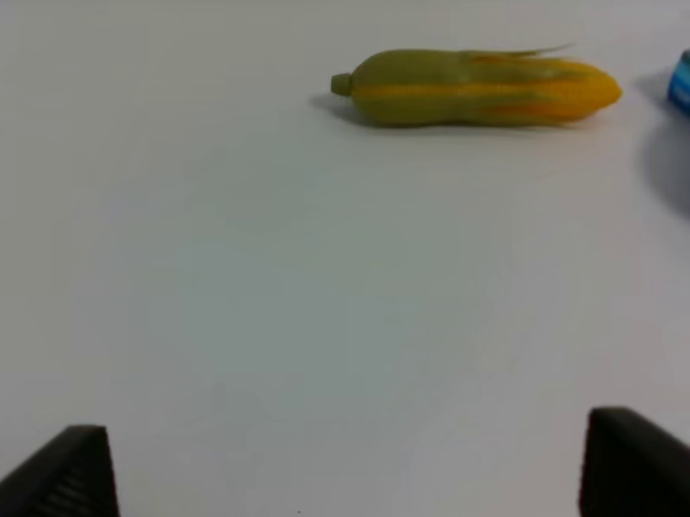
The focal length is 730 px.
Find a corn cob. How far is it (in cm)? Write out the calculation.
Position in the image: (475, 88)
Edge pixels: (331, 90), (619, 85)
Apparent span = √((619 − 331)² + (90 − 85)²) = 288 px
Actual span ≈ 18.5 cm
Distance from the camera = focal length × actual span / apparent span = 730 × 18.5 / 288 = 46.9 cm
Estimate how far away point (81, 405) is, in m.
0.366
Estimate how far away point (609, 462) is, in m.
0.111
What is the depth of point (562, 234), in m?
0.441
